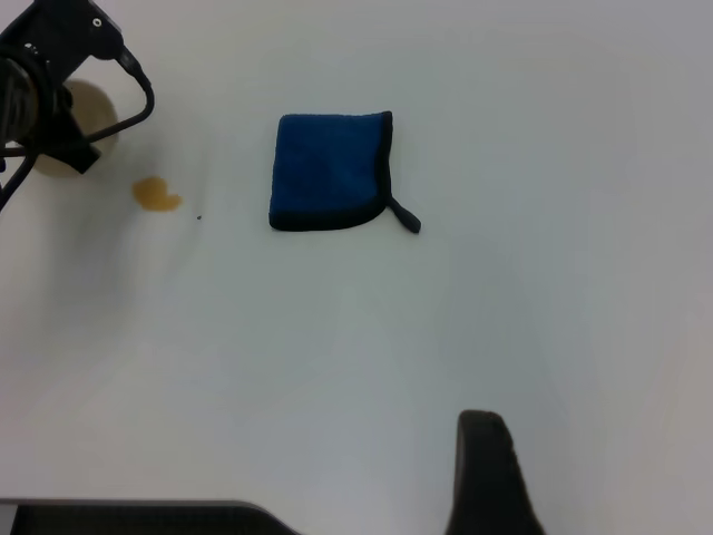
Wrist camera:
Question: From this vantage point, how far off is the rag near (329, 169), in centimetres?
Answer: The rag near (329, 169) is at a depth of 60.2 centimetres.

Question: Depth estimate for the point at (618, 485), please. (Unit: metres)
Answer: The point at (618, 485) sits 0.458 metres from the camera.

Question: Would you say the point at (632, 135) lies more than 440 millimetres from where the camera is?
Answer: Yes

